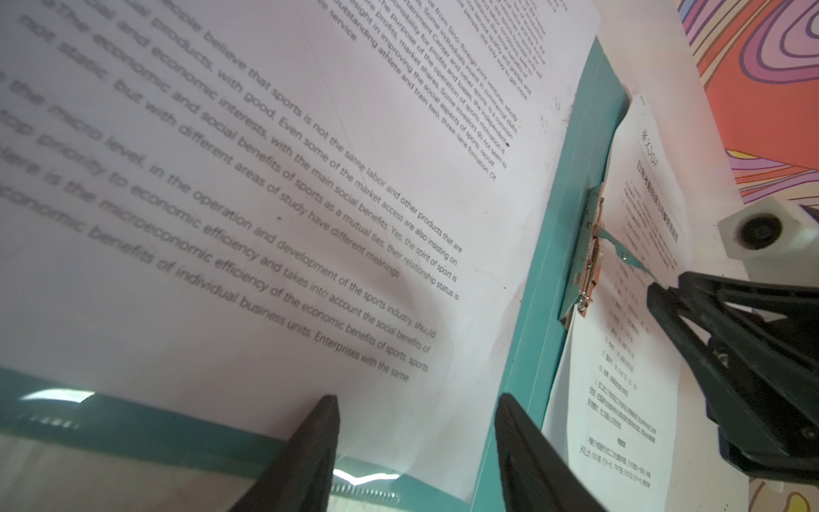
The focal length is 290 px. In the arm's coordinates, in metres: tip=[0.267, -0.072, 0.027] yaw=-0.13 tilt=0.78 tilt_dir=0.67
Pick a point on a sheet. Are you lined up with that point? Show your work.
Sheet: pixel (277, 176)
Spot straight below the gripper: (383, 398)
Gap right in the image ~ -0.039 m
Gap up in the image ~ 0.073 m
Image right, in the arm's axes = (cos(yaw), sin(yaw)) = (cos(-0.13), sin(-0.13)) = (0.992, -0.130)
Image up, in the arm's axes = (-sin(yaw), cos(yaw)) = (0.130, 0.992)
Move = gap right * image right + gap up * image up = -0.039 * (0.992, -0.130) + 0.073 * (0.130, 0.992) = (-0.029, 0.077) m
New position = tip + move = (0.267, -0.072) + (-0.029, 0.077) = (0.238, 0.005) m
Length of the move = sqrt((-0.029)**2 + 0.077**2) = 0.082 m
Lined up (within 0.02 m)? 0.082 >= 0.02, so no
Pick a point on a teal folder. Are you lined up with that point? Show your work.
Teal folder: pixel (117, 427)
Spot straight below the gripper: (383, 398)
Gap right in the image ~ -0.072 m
Gap up in the image ~ 0.010 m (as if seen from straight overhead; perspective puts the point's pixel below the landing spot)
Image right, in the arm's axes = (cos(yaw), sin(yaw)) = (cos(-0.13), sin(-0.13)) = (0.992, -0.130)
Image up, in the arm's axes = (-sin(yaw), cos(yaw)) = (0.130, 0.992)
Move = gap right * image right + gap up * image up = -0.072 * (0.992, -0.130) + 0.010 * (0.130, 0.992) = (-0.070, 0.019) m
New position = tip + move = (0.267, -0.072) + (-0.070, 0.019) = (0.197, -0.053) m
Length of the move = sqrt((-0.070)**2 + 0.019**2) = 0.073 m
Lined up (within 0.02 m)? 0.073 >= 0.02, so no
